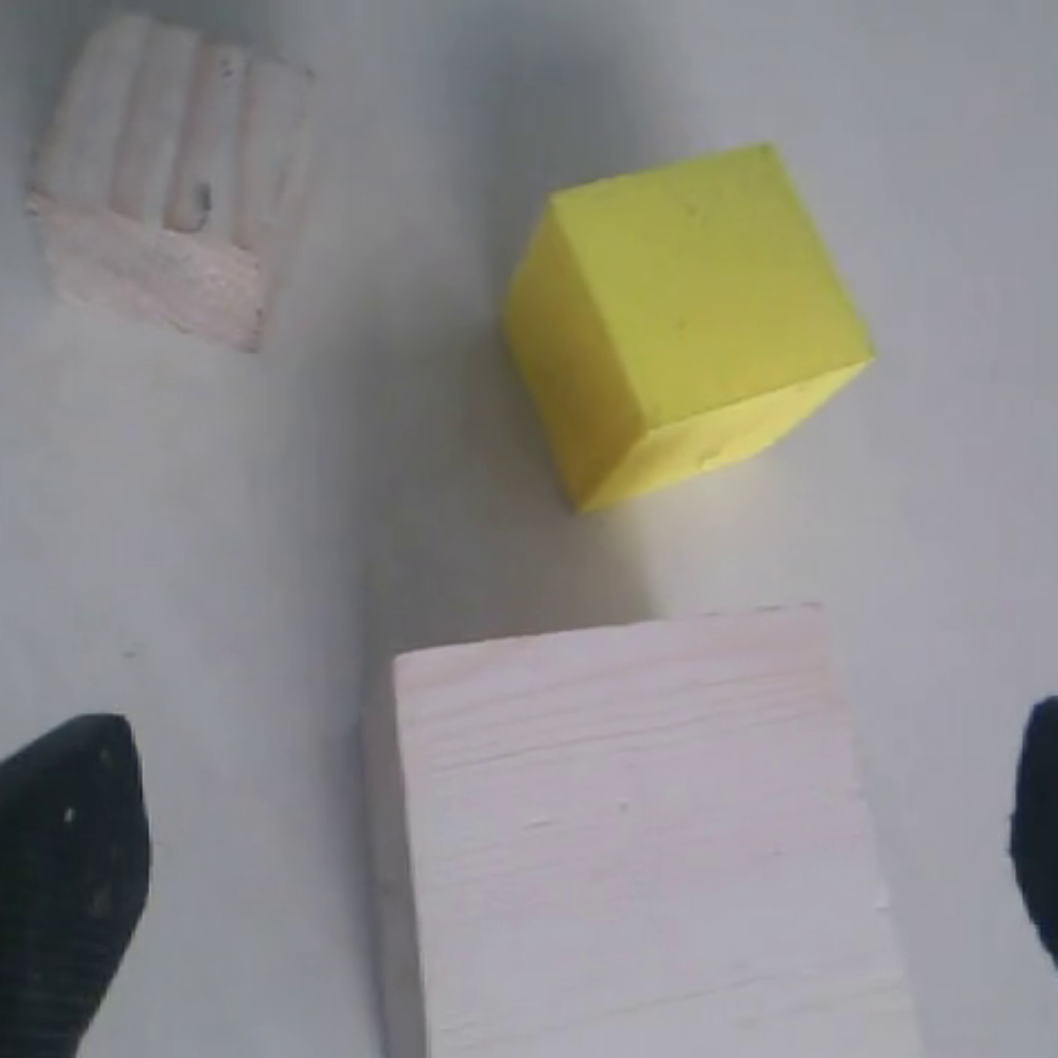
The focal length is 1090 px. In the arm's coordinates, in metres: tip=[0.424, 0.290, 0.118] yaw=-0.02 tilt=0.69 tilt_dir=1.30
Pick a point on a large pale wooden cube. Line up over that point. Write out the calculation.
Large pale wooden cube: pixel (623, 825)
Going straight down, the gripper lands at: (483, 801)
Gap right in the picture ≈ 0.024 m
Gap up in the picture ≈ -0.004 m
Picture right, in the arm's axes = (cos(yaw), sin(yaw)) = (cos(-0.02), sin(-0.02)) = (1.000, -0.020)
Picture up, in the arm's axes = (-sin(yaw), cos(yaw)) = (0.020, 1.000)
Move = gap right · picture right + gap up · picture up = 0.024 · (1.000, -0.020) + (-0.004) · (0.020, 1.000) = (0.024, -0.004) m
Goal = tip + move = (0.424, 0.290) + (0.024, -0.004) = (0.448, 0.286) m
Length of the move = √(0.024² + (-0.004)²) = 0.024 m
Already lined up (within 0.02 m)? 0.024 ≥ 0.02, so no
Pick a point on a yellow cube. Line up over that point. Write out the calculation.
Yellow cube: pixel (683, 323)
Going straight down, the gripper lands at: (483, 801)
Gap right in the picture ≈ 0.044 m
Gap up in the picture ≈ 0.102 m
Picture right, in the arm's axes = (cos(yaw), sin(yaw)) = (cos(-0.02), sin(-0.02)) = (1.000, -0.020)
Picture up, in the arm's axes = (-sin(yaw), cos(yaw)) = (0.020, 1.000)
Move = gap right · picture right + gap up · picture up = 0.044 · (1.000, -0.020) + 0.102 · (0.020, 1.000) = (0.046, 0.101) m
Goal = tip + move = (0.424, 0.290) + (0.046, 0.101) = (0.470, 0.391) m
Length of the move = √(0.046² + 0.101²) = 0.111 m
Already lined up (within 0.02 m)? 0.111 ≥ 0.02, so no
